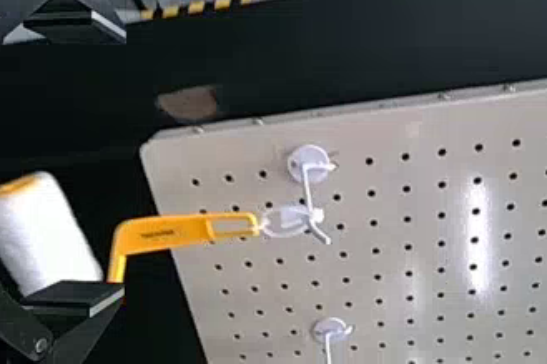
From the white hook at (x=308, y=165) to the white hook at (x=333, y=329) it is 178mm.
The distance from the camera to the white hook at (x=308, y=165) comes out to 286mm.
